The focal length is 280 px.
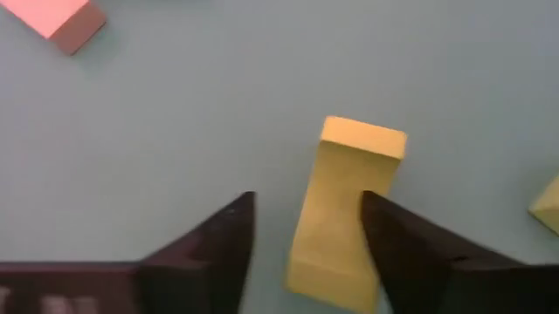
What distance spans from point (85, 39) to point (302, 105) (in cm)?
12.8

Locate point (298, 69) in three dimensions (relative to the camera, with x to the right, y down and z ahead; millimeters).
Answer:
(8, -45, 142)

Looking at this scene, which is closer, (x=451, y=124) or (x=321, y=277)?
(x=321, y=277)

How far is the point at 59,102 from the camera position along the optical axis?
147 millimetres

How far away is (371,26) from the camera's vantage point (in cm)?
14.6

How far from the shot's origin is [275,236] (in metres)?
0.120

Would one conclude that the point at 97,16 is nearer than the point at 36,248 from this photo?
No

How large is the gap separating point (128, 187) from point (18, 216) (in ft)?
0.176

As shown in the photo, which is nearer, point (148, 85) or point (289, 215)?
point (289, 215)

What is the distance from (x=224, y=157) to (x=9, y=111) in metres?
0.120

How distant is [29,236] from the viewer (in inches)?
5.03

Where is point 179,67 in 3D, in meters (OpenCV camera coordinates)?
(-0.054, -0.048, 0.148)

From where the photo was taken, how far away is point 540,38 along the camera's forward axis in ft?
0.451

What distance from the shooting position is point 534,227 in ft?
0.375

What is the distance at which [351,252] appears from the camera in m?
0.097

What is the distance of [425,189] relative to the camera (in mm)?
122

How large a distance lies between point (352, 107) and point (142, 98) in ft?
0.345

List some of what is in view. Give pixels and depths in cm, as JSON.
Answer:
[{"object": "yellow-green bar", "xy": [344, 217], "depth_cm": 10.1}]
